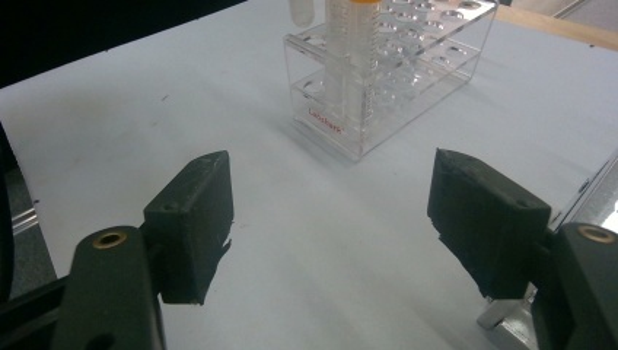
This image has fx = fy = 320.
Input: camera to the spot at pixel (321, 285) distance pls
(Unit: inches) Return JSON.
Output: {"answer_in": 7.0}
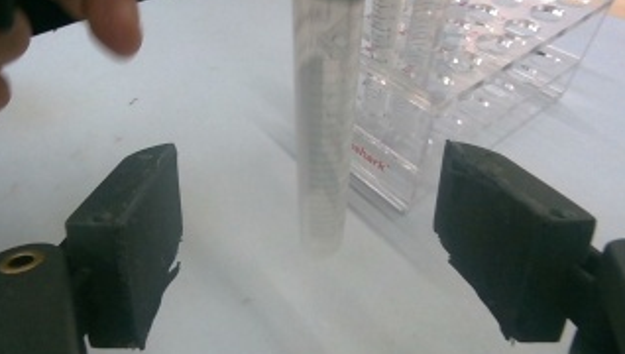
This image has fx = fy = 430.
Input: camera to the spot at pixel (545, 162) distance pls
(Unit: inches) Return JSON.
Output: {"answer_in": 10.2}
